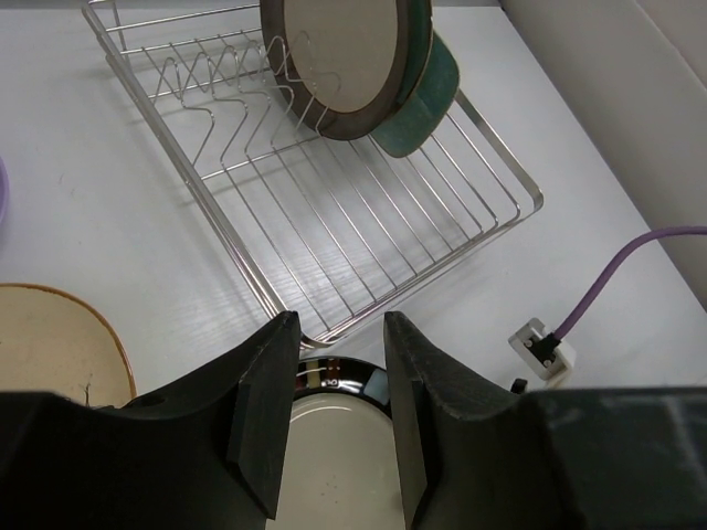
Measured along the approach axis, the fingertips are short of the tan plate at 60,348 by 3.4 inches.
